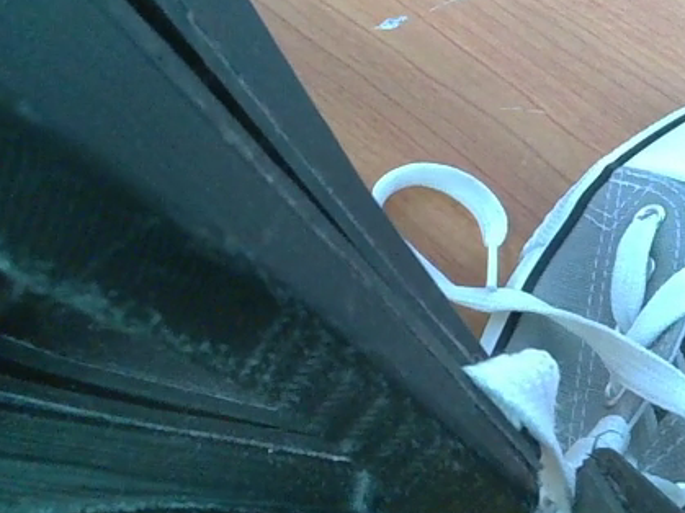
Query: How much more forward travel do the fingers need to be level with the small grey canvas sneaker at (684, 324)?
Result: Measured along the approach axis, the fingertips are short of the small grey canvas sneaker at (684, 324) by 4.7cm.
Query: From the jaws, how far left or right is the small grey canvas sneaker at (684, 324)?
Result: I need to move sideways to line up with the small grey canvas sneaker at (684, 324), and the move is 5.4cm to the right.
